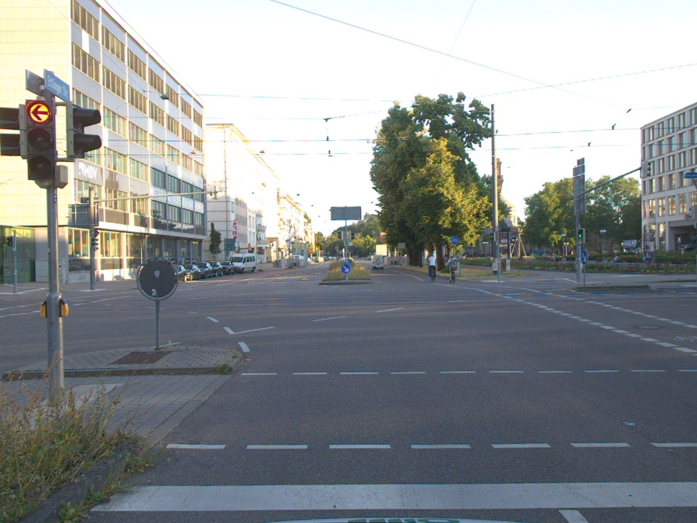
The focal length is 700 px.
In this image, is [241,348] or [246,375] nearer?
[246,375]

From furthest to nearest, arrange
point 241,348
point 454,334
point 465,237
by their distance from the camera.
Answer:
point 465,237 > point 454,334 > point 241,348

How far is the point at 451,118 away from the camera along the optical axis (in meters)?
65.8

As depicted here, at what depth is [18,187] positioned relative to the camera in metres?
53.0

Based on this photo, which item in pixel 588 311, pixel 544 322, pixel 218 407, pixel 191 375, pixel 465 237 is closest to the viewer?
pixel 218 407

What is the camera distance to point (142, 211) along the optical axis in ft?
234

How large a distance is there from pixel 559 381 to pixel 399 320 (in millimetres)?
8364

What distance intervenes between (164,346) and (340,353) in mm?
2951

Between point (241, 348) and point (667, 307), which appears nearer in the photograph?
point (241, 348)

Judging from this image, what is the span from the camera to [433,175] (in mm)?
59939

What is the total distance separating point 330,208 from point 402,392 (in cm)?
3809

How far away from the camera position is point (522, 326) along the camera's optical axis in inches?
619

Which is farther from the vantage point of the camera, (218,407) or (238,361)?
(238,361)

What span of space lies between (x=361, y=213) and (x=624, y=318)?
30080mm

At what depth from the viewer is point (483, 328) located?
15508 mm

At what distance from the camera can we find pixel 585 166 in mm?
43285

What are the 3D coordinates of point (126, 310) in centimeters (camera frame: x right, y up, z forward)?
(-712, -151, 2274)

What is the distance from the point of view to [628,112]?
21563 mm

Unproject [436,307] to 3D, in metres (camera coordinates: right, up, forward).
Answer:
(2.59, -1.29, 20.65)

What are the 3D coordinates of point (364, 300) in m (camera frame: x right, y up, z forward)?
(0.56, -1.29, 24.22)

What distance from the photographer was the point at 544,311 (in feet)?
62.1

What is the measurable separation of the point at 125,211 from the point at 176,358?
58.3m

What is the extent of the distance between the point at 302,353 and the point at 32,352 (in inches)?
198
